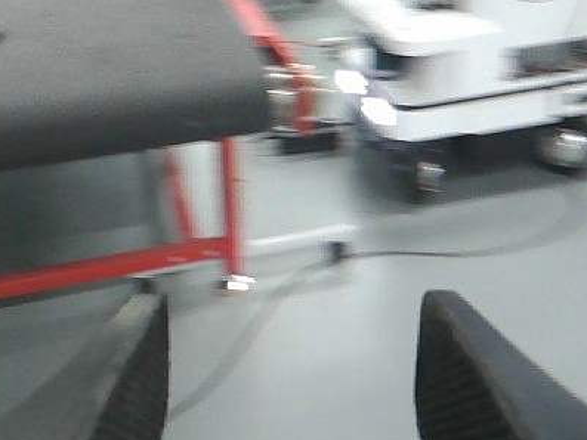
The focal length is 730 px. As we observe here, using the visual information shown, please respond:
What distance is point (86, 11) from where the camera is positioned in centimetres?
107.7

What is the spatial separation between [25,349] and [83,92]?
36.92 inches

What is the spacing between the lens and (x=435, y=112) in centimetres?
198.7

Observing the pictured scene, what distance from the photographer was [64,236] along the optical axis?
201.3 centimetres

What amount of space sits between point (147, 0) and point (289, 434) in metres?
0.842

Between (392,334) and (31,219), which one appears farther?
(31,219)

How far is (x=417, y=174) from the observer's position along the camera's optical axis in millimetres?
2111

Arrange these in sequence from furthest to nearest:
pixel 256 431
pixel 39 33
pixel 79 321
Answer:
pixel 79 321 → pixel 256 431 → pixel 39 33

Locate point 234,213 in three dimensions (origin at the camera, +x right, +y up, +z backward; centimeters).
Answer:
(-13.7, 1.6, -169.7)

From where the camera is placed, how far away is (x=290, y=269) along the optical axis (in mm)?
1869

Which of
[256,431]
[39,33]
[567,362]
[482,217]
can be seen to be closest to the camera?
[39,33]

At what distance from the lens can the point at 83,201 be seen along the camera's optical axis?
216.6cm

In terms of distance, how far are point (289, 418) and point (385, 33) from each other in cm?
98.9

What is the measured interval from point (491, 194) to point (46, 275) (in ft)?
4.149

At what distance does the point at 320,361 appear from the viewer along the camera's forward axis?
5.232 ft

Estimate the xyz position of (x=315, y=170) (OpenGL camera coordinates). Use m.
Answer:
(0.071, 0.158, -2.318)

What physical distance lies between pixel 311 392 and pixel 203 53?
0.809 metres

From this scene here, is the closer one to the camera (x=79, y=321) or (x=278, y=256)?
(x=79, y=321)

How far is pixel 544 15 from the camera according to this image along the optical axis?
191.6cm

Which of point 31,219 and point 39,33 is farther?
point 31,219

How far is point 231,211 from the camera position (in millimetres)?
1689

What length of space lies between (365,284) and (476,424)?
1736 mm

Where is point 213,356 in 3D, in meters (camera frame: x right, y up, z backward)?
(-0.173, -0.295, -1.611)
